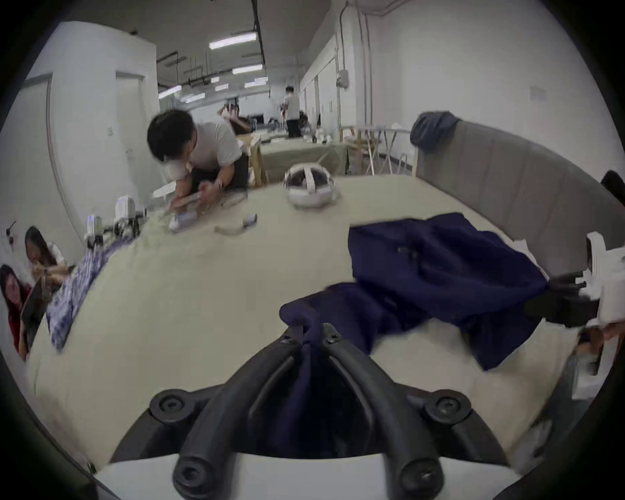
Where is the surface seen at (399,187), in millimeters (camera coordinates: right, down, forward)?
(409, -295, 811)

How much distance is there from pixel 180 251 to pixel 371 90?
152.89 inches

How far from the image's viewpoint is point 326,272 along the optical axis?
16.09 inches

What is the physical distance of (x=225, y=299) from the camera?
1.173 feet

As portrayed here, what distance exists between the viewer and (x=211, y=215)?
0.676 meters

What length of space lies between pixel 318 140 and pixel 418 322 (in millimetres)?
2217

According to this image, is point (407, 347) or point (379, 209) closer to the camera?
point (407, 347)

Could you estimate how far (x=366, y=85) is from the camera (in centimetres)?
254.4

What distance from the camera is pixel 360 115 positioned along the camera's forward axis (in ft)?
9.611

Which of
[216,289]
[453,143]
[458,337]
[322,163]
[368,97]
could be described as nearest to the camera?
[458,337]

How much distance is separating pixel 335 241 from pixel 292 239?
4.55 inches

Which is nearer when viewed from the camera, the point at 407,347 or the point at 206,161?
the point at 407,347

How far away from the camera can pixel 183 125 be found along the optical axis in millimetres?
519

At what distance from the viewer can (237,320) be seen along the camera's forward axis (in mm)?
319

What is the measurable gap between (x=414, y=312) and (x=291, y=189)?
1.789 feet

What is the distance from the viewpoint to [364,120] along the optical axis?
2980 millimetres

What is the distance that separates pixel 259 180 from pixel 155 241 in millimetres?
718

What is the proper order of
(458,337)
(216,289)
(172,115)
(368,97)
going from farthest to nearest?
(368,97) > (172,115) > (216,289) > (458,337)

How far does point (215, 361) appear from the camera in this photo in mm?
254

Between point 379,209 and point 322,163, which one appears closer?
point 379,209

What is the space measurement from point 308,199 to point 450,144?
0.710 meters

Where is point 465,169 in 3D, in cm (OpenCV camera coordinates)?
(65.7, -34.2, 60.3)

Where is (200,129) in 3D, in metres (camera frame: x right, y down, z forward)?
(-0.520, -0.561, 0.674)
